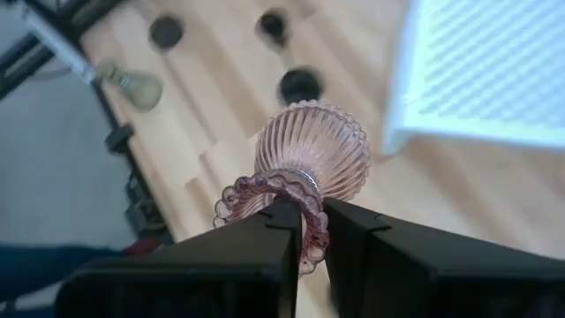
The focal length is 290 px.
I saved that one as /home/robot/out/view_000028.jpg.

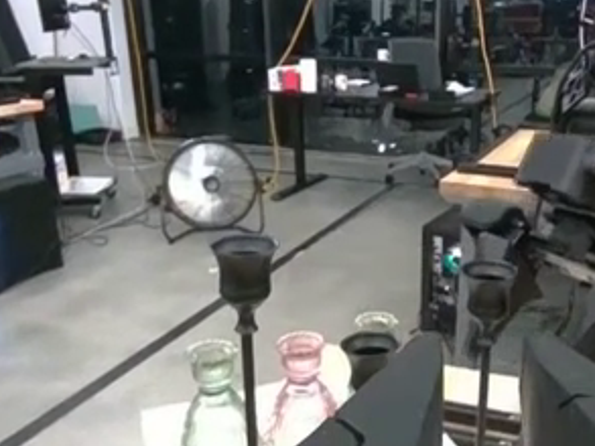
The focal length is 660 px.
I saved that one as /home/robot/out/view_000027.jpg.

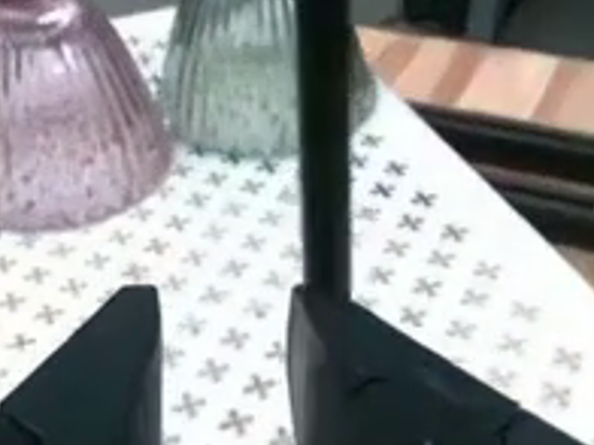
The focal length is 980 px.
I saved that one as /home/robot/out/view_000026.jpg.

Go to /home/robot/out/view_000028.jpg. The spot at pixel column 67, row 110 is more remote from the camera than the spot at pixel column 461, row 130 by 154.5cm.
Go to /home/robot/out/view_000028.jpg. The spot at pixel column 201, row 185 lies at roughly 46.6cm from the camera.
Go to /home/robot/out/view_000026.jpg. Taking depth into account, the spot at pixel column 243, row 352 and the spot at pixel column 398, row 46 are 49.0cm apart.
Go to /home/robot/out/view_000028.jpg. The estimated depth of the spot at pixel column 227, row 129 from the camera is 47.2cm.
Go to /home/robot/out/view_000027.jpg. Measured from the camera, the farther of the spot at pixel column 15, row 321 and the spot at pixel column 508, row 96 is the spot at pixel column 508, row 96.
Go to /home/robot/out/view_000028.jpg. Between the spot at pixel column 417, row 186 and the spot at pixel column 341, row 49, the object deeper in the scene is the spot at pixel column 341, row 49.
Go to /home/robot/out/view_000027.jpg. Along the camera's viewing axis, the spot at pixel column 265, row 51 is 512.7cm out.
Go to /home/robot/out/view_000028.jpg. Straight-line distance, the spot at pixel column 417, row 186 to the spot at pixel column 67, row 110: 211.1cm.
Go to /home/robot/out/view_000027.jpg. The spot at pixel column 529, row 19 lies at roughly 428.9cm from the camera.
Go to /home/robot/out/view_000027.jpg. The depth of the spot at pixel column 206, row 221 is 390.0cm.
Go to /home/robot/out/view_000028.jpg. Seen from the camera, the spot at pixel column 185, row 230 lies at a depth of 45.9cm.
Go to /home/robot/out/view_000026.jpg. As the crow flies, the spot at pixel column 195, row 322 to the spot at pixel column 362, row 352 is 16.0cm.
